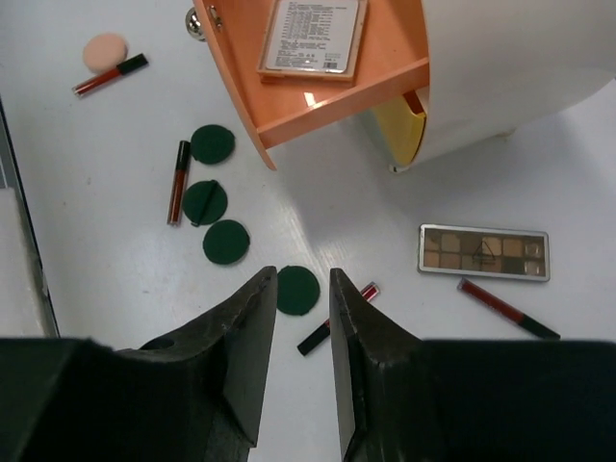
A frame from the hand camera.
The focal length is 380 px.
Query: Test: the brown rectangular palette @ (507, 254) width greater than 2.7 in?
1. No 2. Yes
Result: 1
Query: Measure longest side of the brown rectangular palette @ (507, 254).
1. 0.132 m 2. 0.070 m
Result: 1
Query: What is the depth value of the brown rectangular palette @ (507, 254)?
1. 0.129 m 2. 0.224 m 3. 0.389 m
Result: 3
